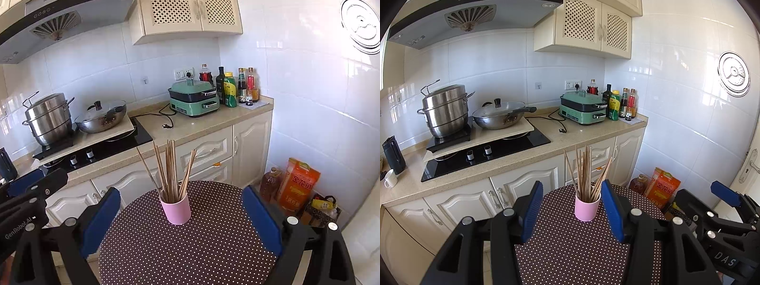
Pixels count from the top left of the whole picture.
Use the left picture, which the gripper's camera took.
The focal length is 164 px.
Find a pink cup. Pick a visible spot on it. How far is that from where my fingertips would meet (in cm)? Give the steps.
Where the fingertips would meet: pixel (182, 187), depth ≈ 12.9 cm
Pink cup: pixel (176, 210), depth ≈ 42.8 cm
Ahead = object depth - fingertip depth = 42.8 - 12.9 = 29.9 cm
Right of the fingertips ≈ -1.6 cm
Down from the fingertips ≈ 15.3 cm
Distance = sqrt(ahead^2 + right^2 + down^2) = sqrt(29.9^2 + (-1.6)^2 + 15.3^2) = 33.6 cm
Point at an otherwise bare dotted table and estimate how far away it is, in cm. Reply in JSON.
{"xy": [186, 267], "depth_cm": 33.3}
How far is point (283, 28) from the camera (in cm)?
66.3
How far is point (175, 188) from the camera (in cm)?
47.2
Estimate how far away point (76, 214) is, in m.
0.677
